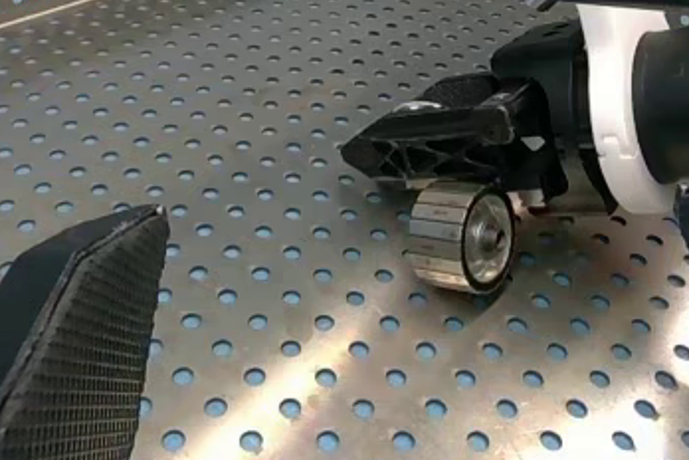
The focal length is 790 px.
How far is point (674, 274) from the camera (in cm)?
29.2
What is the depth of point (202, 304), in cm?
26.3
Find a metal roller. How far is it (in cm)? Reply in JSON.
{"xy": [458, 248], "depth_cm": 26.1}
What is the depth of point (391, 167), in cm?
30.3
